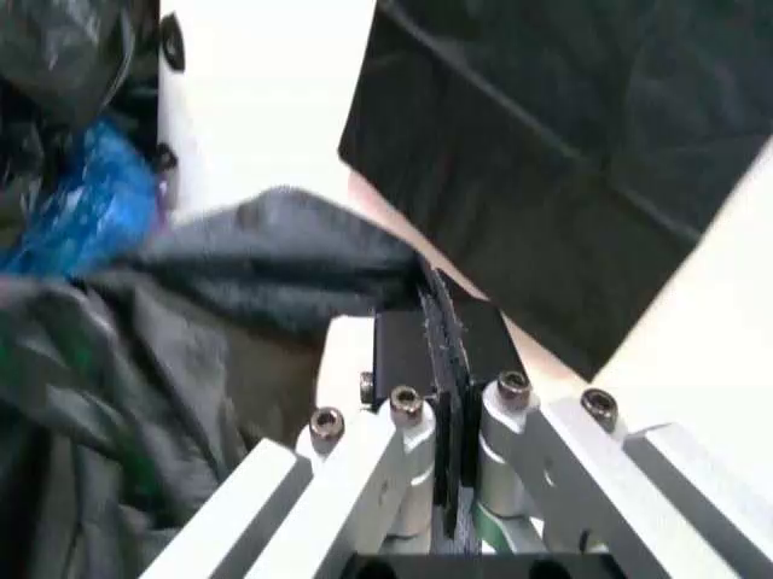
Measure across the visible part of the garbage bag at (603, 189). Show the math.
Physical span: about 28.5 cm
Opposite edges: (377, 189), (731, 189)
Apparent span = 731 - 377 = 354 px
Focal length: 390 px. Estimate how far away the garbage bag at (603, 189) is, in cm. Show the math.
Distance from the camera = focal length * physical span / apparent span = 390 * 28.5 / 354 = 31.4 cm
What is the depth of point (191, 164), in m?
0.67
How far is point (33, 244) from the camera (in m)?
0.51
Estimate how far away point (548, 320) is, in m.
0.34
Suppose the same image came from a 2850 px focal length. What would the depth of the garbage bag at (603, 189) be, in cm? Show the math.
Distance from the camera = focal length * physical span / apparent span = 2850 * 28.5 / 354 = 229.4 cm
